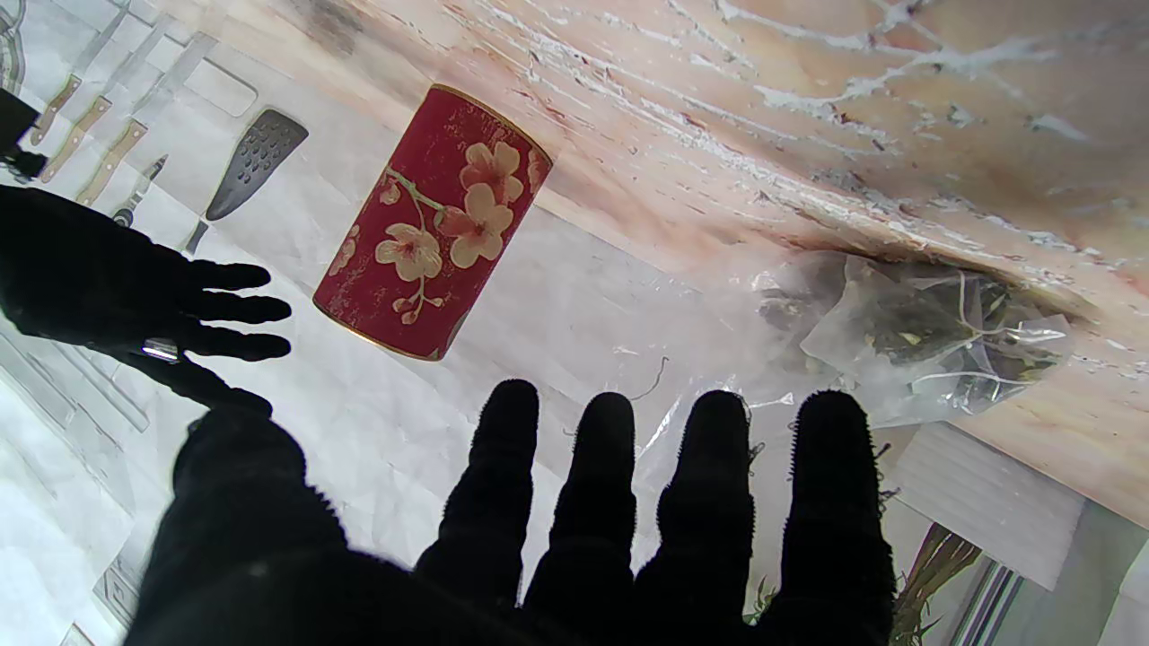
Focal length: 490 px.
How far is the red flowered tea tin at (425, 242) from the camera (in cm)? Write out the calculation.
Actual size ≈ 16.1 cm
Edge pixels: (370, 339), (498, 114)
Size in the image = sqrt((498 - 370)^2 + (339 - 114)^2) = 259 px
Distance = focal length * actual size / size in the image = 490 * 16.1 / 259 = 30.5 cm
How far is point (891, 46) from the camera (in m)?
0.110
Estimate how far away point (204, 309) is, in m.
0.347
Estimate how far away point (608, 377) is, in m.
0.529
